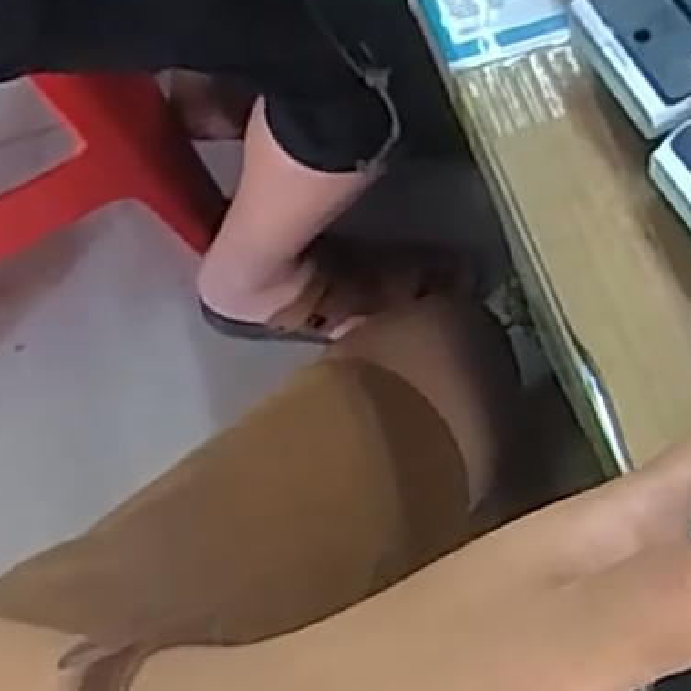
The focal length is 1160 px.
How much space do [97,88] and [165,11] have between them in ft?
0.708

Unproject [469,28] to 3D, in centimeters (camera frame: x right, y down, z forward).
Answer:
(4.2, -10.8, 38.8)

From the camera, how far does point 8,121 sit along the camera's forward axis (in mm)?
1206

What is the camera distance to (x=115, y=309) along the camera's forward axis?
115.5cm

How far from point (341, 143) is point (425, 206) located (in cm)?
30.5

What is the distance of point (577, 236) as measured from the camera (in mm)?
362

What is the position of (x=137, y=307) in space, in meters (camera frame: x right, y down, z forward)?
(-0.205, -0.038, 1.154)

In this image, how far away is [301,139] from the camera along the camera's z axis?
30.67 inches

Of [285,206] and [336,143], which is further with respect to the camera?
[285,206]

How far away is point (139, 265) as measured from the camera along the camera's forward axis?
1144mm

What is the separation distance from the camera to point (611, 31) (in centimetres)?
34.2

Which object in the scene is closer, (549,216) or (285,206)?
(549,216)

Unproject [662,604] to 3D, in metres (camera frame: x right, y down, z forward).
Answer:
(0.048, 0.039, 0.178)

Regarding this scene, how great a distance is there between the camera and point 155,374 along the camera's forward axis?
116.7cm

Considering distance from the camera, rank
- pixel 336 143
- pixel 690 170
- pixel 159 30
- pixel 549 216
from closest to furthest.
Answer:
pixel 690 170
pixel 549 216
pixel 159 30
pixel 336 143

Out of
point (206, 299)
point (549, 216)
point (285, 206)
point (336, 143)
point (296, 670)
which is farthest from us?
point (206, 299)

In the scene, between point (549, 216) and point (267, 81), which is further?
point (267, 81)

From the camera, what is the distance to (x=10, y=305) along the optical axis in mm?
1149

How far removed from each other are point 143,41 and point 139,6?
0.025 meters

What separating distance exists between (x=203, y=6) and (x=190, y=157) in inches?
16.61

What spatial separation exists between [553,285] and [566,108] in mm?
60

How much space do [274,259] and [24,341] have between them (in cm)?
32.0

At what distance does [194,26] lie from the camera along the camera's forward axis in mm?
696
